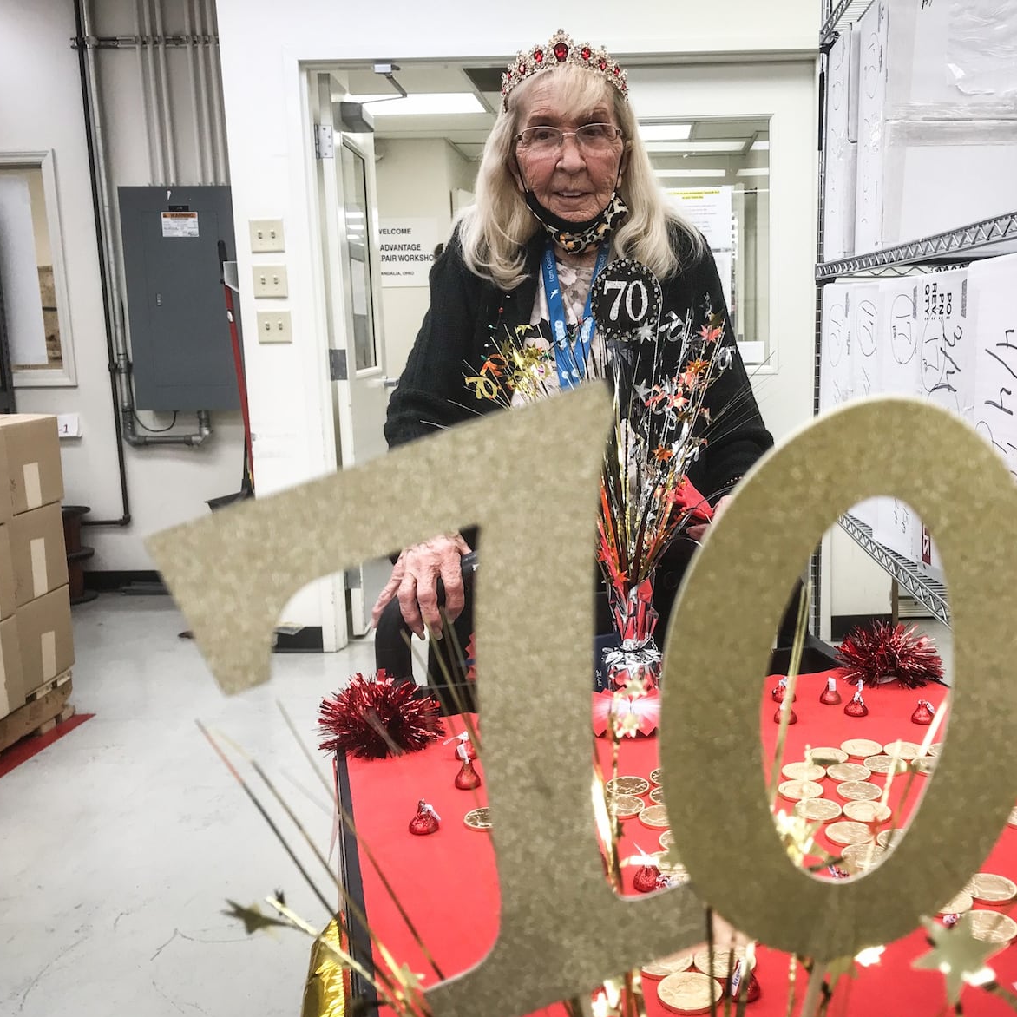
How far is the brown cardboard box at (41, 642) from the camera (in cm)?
309.6
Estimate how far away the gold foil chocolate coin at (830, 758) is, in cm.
118.1
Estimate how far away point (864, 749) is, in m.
1.203
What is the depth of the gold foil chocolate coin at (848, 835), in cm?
99.2
